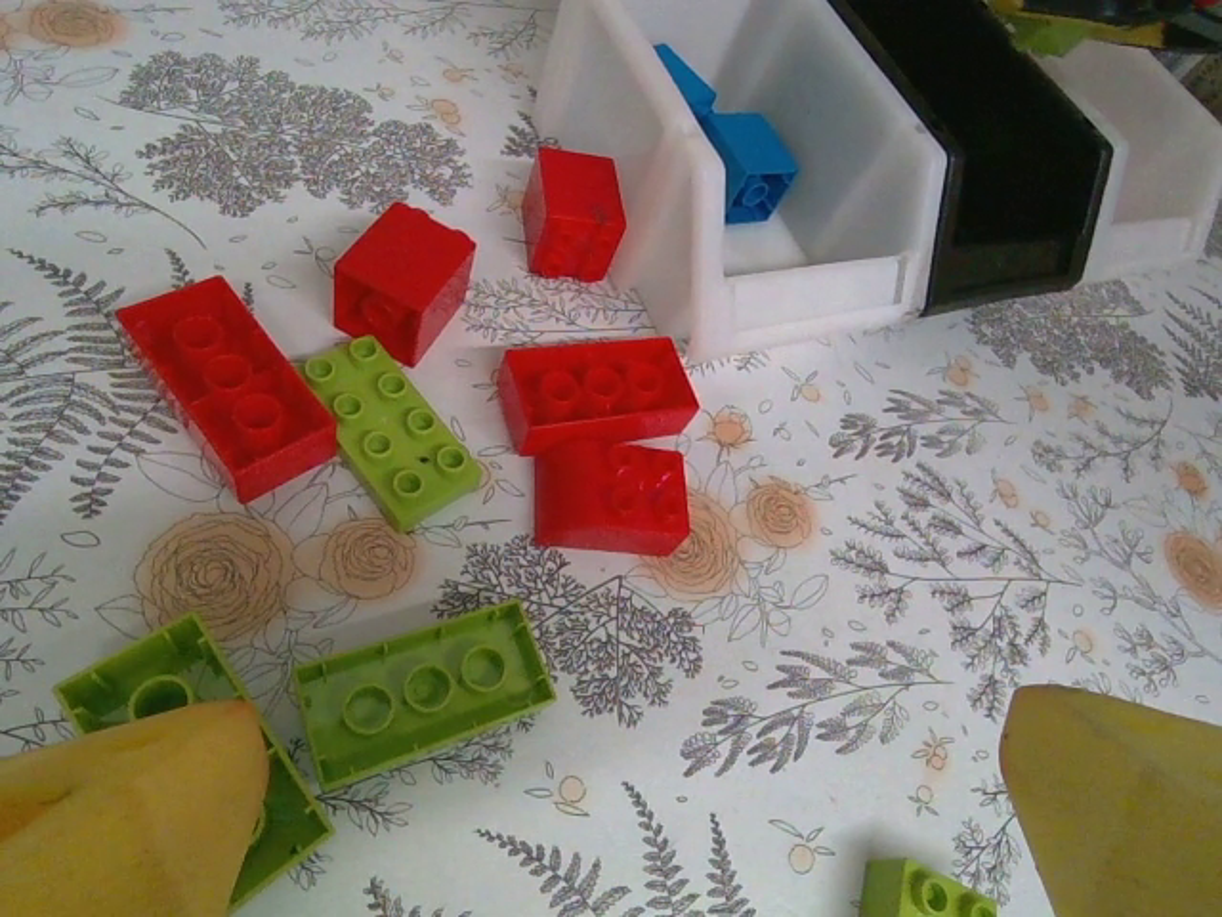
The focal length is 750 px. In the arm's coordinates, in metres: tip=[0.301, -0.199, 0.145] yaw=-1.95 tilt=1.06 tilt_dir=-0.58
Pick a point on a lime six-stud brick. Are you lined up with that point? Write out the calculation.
Lime six-stud brick: pixel (421, 692)
Spot straight below the gripper: (470, 841)
Offset right in the picture ≈ -0.018 m
Offset up in the picture ≈ 0.035 m
Picture right, in the arm's axes = (cos(yaw), sin(yaw)) = (cos(-1.95), sin(-1.95)) = (-0.370, -0.929)
Picture up, in the arm's axes = (-sin(yaw), cos(yaw)) = (0.929, -0.370)
Move = offset right × picture right + offset up × picture up = -0.018 × (-0.370, -0.929) + 0.035 × (0.929, -0.370) = (0.039, 0.004) m
Target = tip + move = (0.301, -0.199) + (0.039, 0.004) = (0.340, -0.195) m
Length of the move = √(0.039² + 0.004²) = 0.039 m
Lined up (within 0.02 m)? 0.039 ≥ 0.02, so no
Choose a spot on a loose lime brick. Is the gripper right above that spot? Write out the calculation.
Loose lime brick: pixel (144, 692)
Spot straight below the gripper: (470, 841)
Offset right in the picture ≈ -0.082 m
Offset up in the picture ≈ 0.027 m
Picture right, in the arm's axes = (cos(yaw), sin(yaw)) = (cos(-1.95), sin(-1.95)) = (-0.370, -0.929)
Picture up, in the arm's axes = (-sin(yaw), cos(yaw)) = (0.929, -0.370)
Move = offset right × picture right + offset up × picture up = -0.082 × (-0.370, -0.929) + 0.027 × (0.929, -0.370) = (0.055, 0.066) m
Target = tip + move = (0.301, -0.199) + (0.055, 0.066) = (0.356, -0.133) m
Length of the move = √(0.055² + 0.066²) = 0.086 m
Lined up (within 0.02 m)? 0.086 ≥ 0.02, so no
